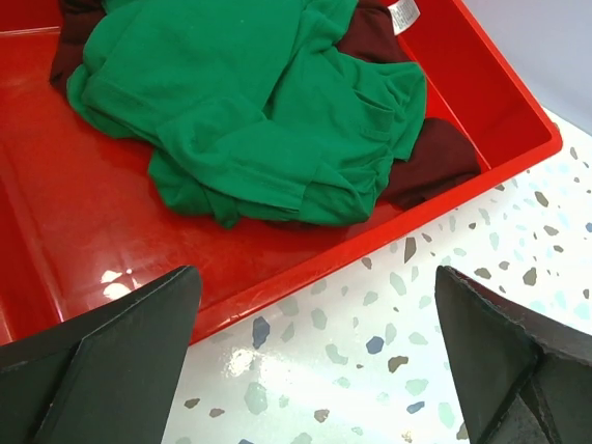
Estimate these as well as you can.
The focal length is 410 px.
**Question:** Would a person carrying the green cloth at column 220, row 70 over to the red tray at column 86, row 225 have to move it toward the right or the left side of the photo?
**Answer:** left

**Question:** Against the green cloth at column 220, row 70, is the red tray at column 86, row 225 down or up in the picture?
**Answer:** down

